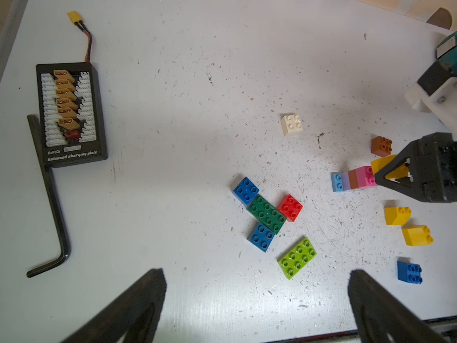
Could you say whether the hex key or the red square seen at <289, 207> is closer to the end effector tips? The red square
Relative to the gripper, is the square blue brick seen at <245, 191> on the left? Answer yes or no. Yes
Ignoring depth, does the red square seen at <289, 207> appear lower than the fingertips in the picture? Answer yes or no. No
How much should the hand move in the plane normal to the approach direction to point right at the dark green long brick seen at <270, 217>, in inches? 0.9 inches to the right; 4.6 inches down
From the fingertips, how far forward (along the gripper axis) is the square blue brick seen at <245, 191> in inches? Approximately 7.8 inches
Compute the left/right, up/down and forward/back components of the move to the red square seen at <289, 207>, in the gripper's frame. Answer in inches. 2.2 inches to the right; 4.3 inches down; 7.8 inches forward
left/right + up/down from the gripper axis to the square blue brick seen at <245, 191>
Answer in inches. 0.7 inches to the left; 3.0 inches down
